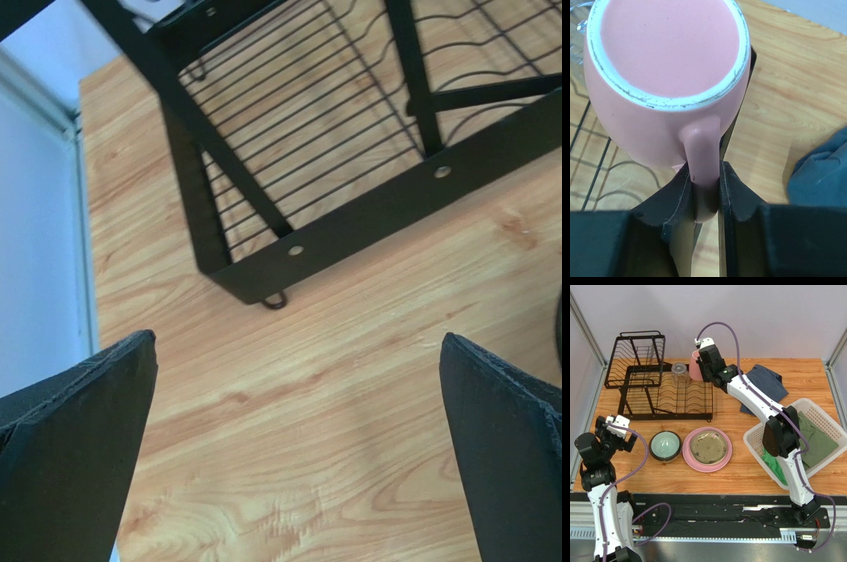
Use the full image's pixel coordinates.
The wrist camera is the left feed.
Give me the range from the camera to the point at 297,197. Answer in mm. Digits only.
397
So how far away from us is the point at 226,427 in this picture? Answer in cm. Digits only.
34.3
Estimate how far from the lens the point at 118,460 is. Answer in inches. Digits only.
4.7
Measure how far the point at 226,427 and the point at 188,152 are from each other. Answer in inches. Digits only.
8.4
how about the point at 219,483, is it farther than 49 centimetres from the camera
nope
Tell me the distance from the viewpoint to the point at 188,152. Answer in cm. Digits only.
40.5
